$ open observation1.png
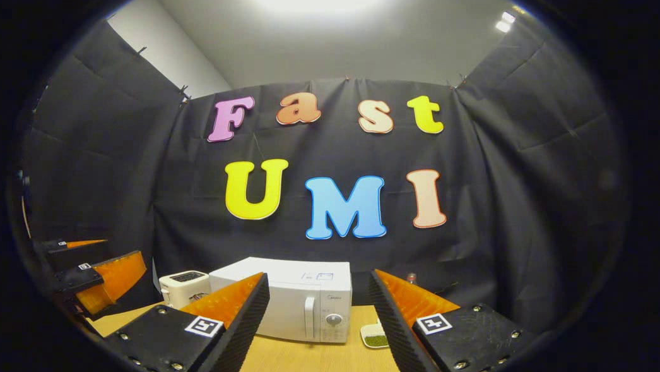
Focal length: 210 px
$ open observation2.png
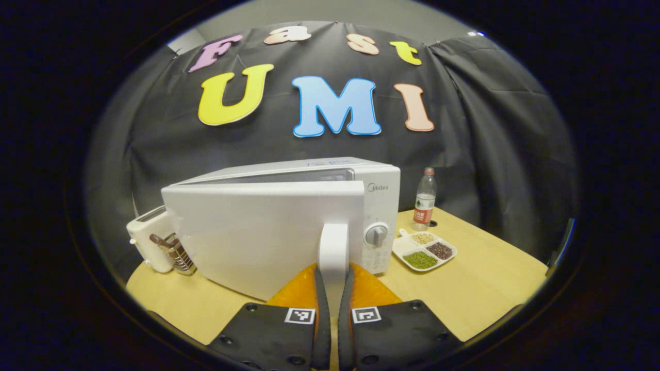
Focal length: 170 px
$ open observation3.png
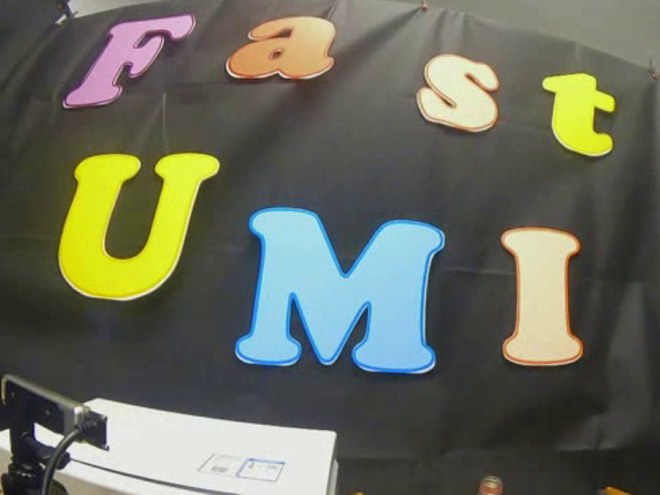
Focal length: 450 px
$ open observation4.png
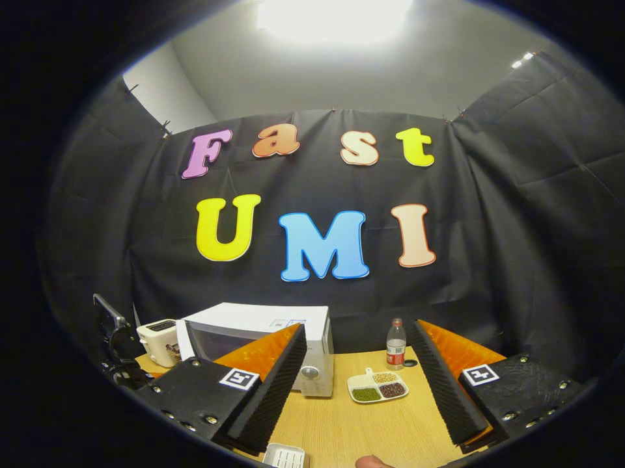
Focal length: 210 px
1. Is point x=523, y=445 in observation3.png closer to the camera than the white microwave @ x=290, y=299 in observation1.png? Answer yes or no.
No.
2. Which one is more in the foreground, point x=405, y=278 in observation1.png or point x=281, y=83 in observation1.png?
point x=405, y=278 in observation1.png
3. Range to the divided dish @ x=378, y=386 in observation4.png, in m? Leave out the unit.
0.389
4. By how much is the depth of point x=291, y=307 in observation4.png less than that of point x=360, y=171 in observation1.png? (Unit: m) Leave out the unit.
0.178
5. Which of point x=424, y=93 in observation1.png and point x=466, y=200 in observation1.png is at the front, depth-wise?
point x=466, y=200 in observation1.png
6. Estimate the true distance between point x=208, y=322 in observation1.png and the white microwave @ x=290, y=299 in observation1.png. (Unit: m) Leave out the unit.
0.456
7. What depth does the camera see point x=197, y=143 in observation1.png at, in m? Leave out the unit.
0.931
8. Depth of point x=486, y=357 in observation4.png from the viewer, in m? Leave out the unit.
0.061
